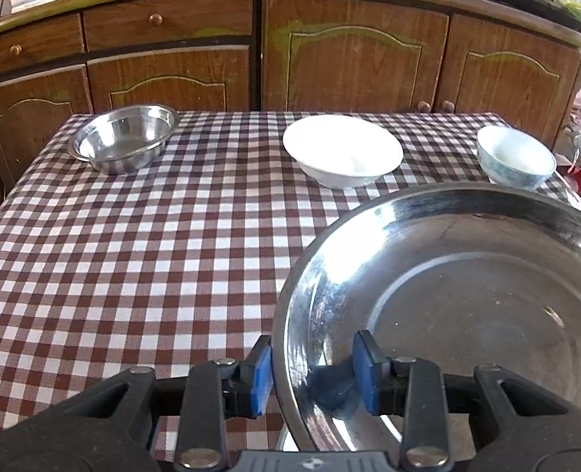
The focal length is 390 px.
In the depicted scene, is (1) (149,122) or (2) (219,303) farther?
(1) (149,122)

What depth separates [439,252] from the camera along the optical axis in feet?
0.646

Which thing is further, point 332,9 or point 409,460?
point 332,9

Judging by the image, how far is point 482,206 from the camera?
20.1cm

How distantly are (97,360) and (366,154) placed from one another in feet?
1.387

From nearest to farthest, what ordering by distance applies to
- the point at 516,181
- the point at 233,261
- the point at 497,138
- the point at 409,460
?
the point at 409,460
the point at 233,261
the point at 516,181
the point at 497,138

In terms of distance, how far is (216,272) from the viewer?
381mm

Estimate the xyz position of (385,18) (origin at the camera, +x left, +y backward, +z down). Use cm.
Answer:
(-18.5, -66.9, -44.5)

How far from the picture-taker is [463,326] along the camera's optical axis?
0.171 metres

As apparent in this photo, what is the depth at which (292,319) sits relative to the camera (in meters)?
0.152

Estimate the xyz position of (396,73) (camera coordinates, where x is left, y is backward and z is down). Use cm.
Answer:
(-22.2, -74.6, -35.0)

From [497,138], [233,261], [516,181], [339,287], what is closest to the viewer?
[339,287]

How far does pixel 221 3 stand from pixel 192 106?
241 mm

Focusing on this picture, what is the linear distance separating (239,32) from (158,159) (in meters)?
0.357

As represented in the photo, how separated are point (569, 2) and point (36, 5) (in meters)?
1.242

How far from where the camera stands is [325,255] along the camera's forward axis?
0.178 metres

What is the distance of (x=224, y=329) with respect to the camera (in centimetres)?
33.1

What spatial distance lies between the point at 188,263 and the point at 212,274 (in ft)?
0.102

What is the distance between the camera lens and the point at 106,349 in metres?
0.306

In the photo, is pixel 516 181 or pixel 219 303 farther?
pixel 516 181

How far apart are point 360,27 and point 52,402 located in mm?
786

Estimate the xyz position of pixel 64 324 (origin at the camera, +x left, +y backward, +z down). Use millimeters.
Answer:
(223, -321, 83)

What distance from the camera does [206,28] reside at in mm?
694
